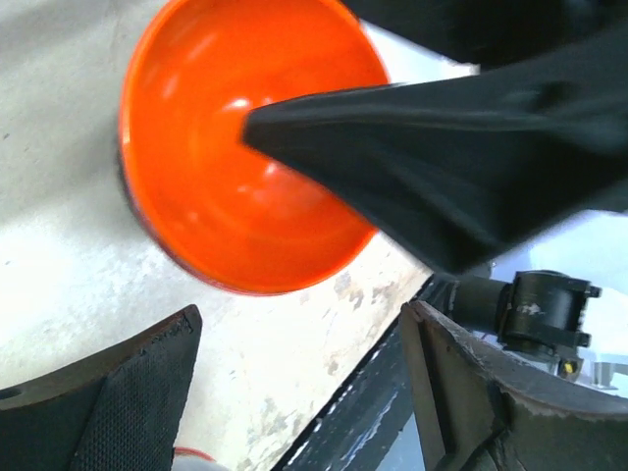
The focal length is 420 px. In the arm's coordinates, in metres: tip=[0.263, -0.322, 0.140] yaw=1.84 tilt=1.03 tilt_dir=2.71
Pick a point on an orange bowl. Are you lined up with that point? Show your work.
Orange bowl: pixel (255, 230)
Spot straight below the gripper: (260, 297)
Offset right in the image ≈ 0.011 m
Offset up in the image ≈ 0.025 m
Image right, in the arm's axes = (cos(yaw), sin(yaw)) = (cos(1.84), sin(1.84)) = (-0.266, 0.964)
Image up, in the arm's axes = (-sin(yaw), cos(yaw)) = (-0.964, -0.266)
Move = offset right * image right + offset up * image up = 0.011 * (-0.266, 0.964) + 0.025 * (-0.964, -0.266) = (-0.027, 0.004) m
New position = tip + move = (0.263, -0.322) + (-0.027, 0.004) = (0.236, -0.318) m
Distance to move = sqrt((-0.027)^2 + 0.004^2) = 0.027 m
Lined up (within 0.02 m)? 0.027 >= 0.02, so no
